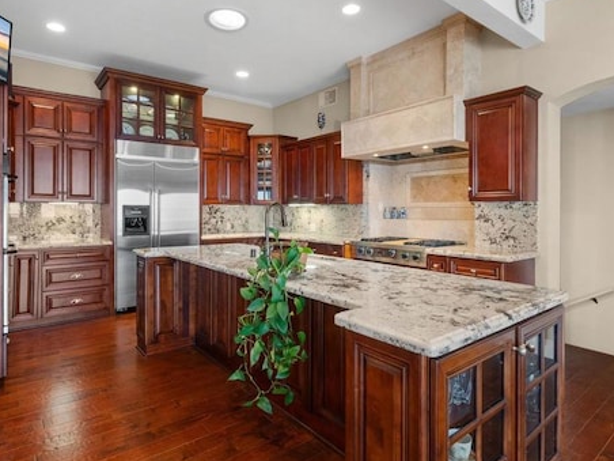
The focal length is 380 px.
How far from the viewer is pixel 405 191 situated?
4919mm

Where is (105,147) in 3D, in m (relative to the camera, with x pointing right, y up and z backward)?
(-2.52, 1.04, -4.62)

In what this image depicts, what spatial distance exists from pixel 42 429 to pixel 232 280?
1.37 metres

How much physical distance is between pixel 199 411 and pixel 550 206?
3.34 metres

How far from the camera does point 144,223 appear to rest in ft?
15.4

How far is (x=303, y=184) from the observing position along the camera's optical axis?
225 inches

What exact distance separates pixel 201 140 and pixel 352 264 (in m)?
3.40

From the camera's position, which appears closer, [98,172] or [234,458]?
[234,458]

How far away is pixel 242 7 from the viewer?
3371 millimetres

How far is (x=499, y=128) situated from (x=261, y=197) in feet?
12.0

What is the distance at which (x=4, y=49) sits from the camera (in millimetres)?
2444

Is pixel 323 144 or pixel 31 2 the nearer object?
pixel 31 2

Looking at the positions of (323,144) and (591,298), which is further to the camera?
(323,144)

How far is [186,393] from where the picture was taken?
8.61 ft

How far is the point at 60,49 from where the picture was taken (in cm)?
418

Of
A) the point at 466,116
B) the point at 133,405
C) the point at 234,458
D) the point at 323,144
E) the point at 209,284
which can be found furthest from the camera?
the point at 323,144

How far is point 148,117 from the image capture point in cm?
475

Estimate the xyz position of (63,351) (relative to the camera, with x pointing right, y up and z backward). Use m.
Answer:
(-2.17, -1.06, -3.36)

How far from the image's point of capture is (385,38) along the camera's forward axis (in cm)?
413

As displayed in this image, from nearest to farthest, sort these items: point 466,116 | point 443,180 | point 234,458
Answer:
1. point 234,458
2. point 466,116
3. point 443,180

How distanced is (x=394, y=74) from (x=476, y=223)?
1939 mm

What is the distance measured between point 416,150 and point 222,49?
8.16 feet

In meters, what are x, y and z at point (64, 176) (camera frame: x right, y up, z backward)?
(-2.89, 0.65, -4.41)
